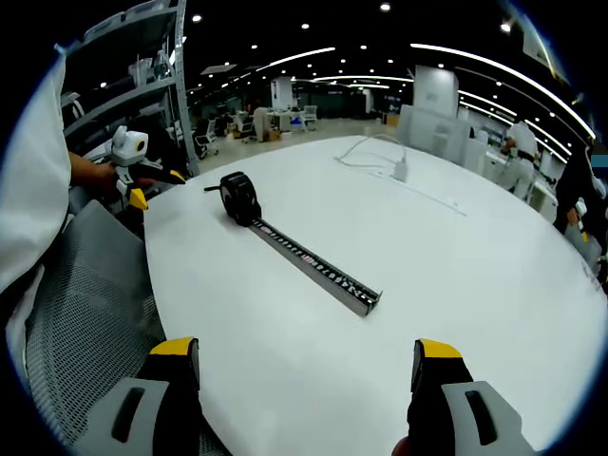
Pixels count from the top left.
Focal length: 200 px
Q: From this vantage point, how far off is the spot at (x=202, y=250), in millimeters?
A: Around 281 mm.
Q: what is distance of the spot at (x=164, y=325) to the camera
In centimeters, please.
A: Roughly 17.9 cm from the viewpoint.
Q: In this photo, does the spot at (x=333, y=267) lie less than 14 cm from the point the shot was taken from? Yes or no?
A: no
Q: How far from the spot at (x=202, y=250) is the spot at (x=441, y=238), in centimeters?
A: About 39.6 cm, straight-line.
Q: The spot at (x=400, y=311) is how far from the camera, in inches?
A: Estimated at 7.8 in.
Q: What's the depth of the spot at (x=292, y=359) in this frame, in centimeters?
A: Maybe 16.3 cm.
